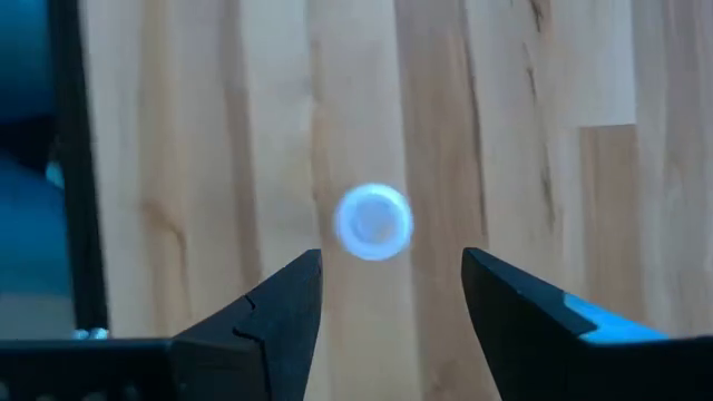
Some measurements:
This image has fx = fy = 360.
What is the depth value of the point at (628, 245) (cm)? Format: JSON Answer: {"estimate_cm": 20.5}
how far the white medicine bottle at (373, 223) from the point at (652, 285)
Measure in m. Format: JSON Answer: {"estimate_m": 0.164}
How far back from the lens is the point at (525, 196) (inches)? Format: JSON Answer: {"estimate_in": 8.1}
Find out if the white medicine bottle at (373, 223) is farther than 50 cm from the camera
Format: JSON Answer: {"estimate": false}
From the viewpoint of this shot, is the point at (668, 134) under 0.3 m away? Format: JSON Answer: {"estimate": true}
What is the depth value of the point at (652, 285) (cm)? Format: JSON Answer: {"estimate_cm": 20.6}
